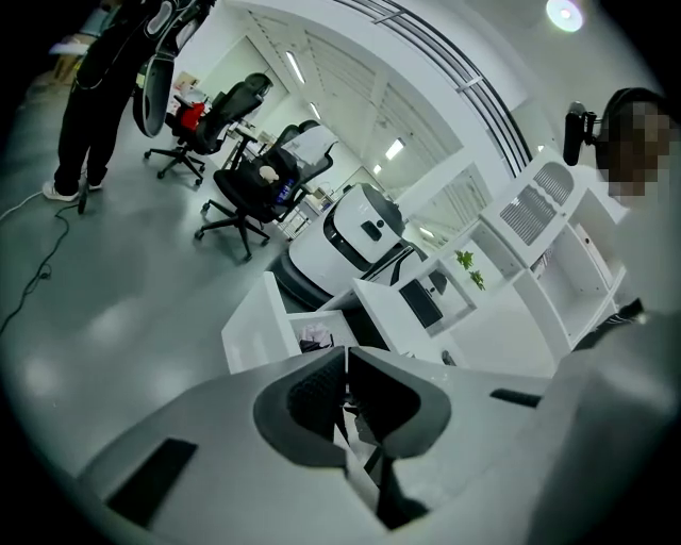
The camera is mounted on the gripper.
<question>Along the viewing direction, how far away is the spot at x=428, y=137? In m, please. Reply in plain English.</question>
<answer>In this image, the depth of the spot at x=428, y=137 is roughly 2.074 m.</answer>
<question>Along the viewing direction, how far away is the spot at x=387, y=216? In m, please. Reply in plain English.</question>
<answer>In this image, the depth of the spot at x=387, y=216 is roughly 1.041 m.</answer>
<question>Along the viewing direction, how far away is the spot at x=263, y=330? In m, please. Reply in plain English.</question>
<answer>In this image, the depth of the spot at x=263, y=330 is roughly 0.193 m.</answer>
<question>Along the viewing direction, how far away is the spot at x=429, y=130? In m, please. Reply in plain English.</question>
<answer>In this image, the depth of the spot at x=429, y=130 is roughly 1.901 m.</answer>
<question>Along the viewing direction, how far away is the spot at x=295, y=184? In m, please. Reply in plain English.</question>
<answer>In this image, the depth of the spot at x=295, y=184 is roughly 1.177 m.</answer>
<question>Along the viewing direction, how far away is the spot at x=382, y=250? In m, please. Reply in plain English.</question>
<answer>In this image, the depth of the spot at x=382, y=250 is roughly 1.169 m.</answer>
